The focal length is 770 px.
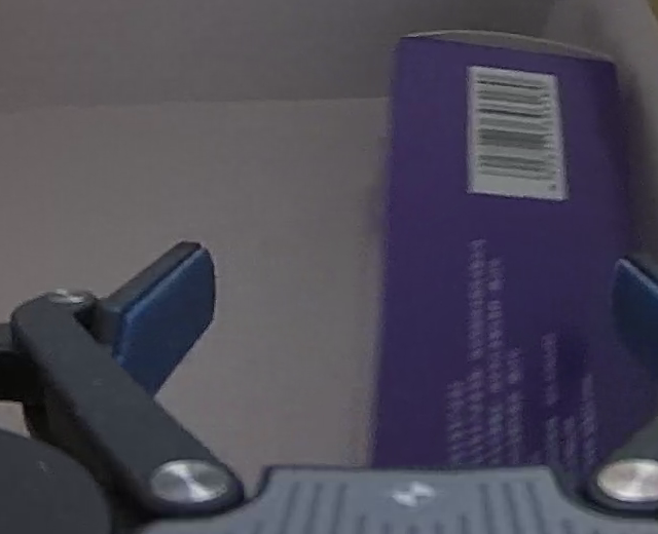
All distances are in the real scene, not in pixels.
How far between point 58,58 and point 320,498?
22.0cm

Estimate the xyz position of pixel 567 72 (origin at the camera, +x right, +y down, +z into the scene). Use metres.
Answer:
(0.066, -0.053, 0.199)

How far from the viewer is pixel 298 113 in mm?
280

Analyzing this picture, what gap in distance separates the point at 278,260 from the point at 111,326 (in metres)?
0.149

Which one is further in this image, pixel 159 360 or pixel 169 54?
pixel 169 54

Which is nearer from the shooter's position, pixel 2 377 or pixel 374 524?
pixel 374 524

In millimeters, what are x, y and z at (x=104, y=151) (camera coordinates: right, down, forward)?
(-81, -39, 266)

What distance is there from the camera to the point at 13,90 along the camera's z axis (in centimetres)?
25.6

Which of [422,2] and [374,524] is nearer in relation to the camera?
[374,524]

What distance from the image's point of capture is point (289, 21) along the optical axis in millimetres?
244

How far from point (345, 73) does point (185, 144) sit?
0.210ft

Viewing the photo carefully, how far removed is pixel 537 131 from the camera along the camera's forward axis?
0.623 feet

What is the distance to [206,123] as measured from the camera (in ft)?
0.904

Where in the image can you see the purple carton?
(491, 248)

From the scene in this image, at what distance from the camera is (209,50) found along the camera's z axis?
0.832 feet

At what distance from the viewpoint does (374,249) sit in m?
0.263

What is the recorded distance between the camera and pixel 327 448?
0.771ft

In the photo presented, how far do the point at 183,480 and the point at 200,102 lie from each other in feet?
0.737
